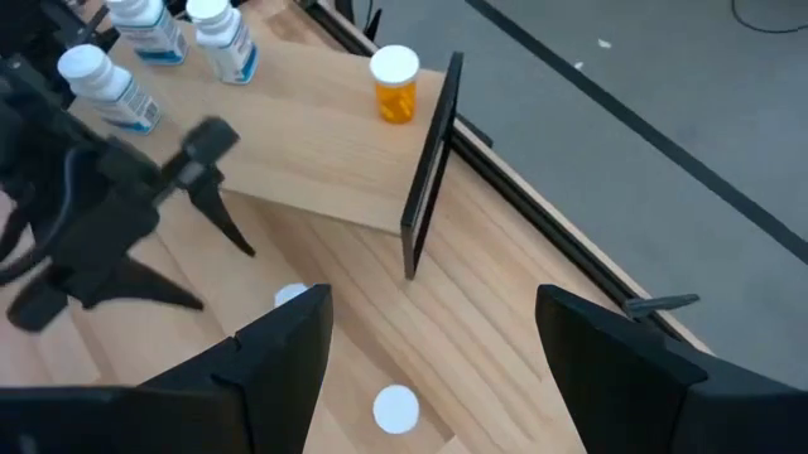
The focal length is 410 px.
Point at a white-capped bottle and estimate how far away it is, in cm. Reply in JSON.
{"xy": [102, 82], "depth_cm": 37.4}
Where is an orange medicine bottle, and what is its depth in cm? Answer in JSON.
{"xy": [394, 61], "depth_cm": 37.2}
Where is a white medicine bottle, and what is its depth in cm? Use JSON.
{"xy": [142, 18], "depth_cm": 41.3}
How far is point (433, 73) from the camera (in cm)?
45.0
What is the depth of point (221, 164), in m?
0.41
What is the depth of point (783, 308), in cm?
133.1
